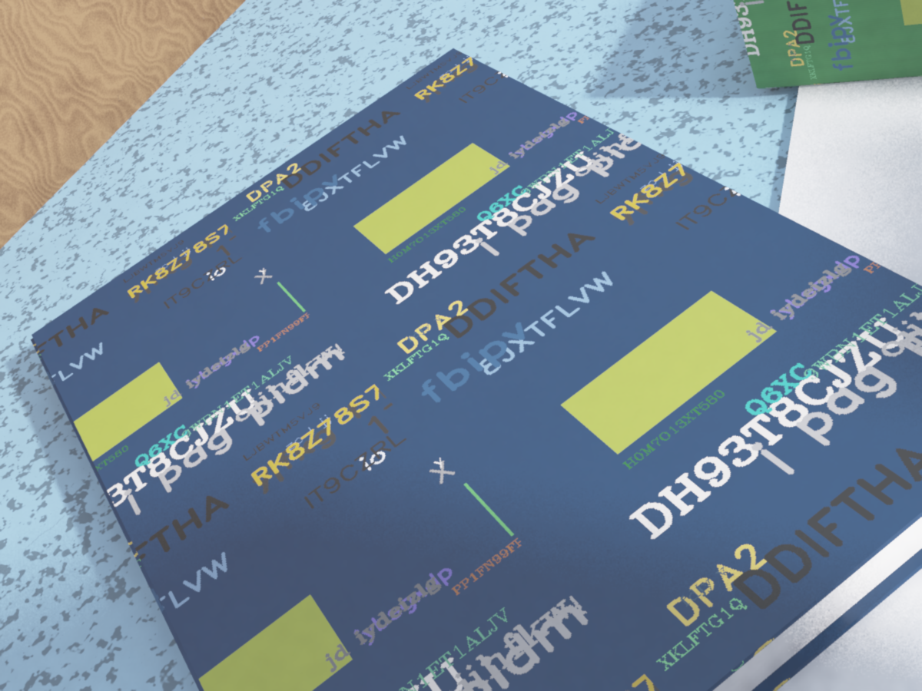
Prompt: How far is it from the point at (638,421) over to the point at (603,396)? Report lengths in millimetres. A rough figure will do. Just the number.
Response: 10

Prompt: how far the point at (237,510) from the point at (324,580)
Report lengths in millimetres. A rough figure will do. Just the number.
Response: 30

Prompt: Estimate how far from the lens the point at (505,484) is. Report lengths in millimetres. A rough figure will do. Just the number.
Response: 209

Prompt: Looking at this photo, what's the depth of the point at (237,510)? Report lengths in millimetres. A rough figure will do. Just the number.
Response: 231

